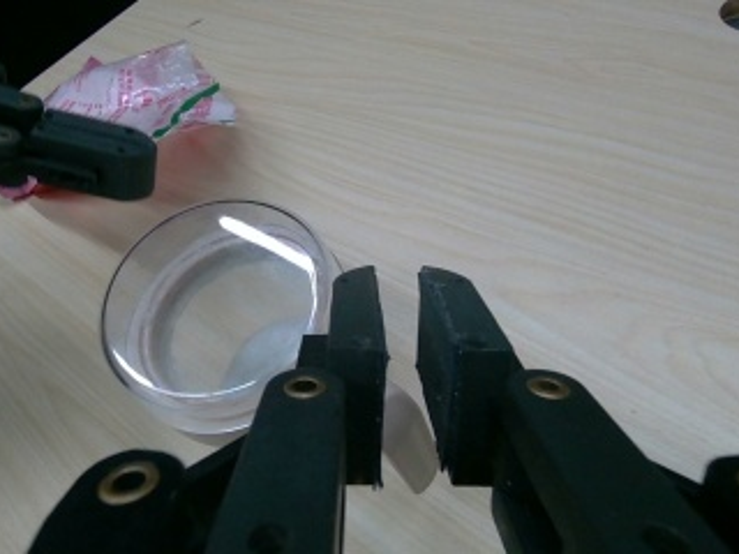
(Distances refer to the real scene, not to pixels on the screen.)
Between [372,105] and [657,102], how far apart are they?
18.1 cm

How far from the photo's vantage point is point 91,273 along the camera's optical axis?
32.0cm

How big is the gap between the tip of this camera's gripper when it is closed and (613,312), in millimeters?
169

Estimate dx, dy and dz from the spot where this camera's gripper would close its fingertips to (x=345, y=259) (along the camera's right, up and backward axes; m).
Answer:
(-0.020, 0.016, -0.175)

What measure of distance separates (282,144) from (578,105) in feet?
0.648

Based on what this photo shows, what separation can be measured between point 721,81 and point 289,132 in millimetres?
276

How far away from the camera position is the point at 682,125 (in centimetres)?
29.6

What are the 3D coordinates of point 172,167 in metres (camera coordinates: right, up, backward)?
(-0.146, 0.081, -0.364)

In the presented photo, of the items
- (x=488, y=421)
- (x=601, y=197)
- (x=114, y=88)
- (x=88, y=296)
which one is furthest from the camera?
(x=114, y=88)

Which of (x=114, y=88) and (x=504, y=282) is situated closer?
(x=504, y=282)

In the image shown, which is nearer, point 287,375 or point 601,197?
point 287,375

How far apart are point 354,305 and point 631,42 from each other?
1.161 ft

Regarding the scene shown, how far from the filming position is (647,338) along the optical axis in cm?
23.1

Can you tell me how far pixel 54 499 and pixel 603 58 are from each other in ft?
1.366

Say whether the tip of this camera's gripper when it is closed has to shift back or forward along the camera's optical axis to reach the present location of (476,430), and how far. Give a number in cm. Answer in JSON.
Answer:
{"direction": "back", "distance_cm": 3.5}

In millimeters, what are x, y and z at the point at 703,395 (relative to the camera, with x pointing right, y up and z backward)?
(140, -50, -214)

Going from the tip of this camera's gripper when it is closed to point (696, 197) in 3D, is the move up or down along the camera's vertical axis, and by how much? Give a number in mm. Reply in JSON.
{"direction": "up", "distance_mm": 48}

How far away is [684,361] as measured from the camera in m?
0.223

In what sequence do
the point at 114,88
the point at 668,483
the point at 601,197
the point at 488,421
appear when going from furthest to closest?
the point at 114,88, the point at 601,197, the point at 488,421, the point at 668,483

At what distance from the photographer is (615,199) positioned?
0.276m

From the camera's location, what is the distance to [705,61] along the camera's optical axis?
0.321m

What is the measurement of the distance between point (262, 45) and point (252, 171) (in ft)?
0.519

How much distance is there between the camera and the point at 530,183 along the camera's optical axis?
29.4 cm

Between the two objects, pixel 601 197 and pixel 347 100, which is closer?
pixel 601 197

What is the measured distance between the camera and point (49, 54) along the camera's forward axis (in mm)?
580

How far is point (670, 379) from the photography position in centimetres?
21.9

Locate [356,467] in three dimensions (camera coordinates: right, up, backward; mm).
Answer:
(-2, -29, -78)
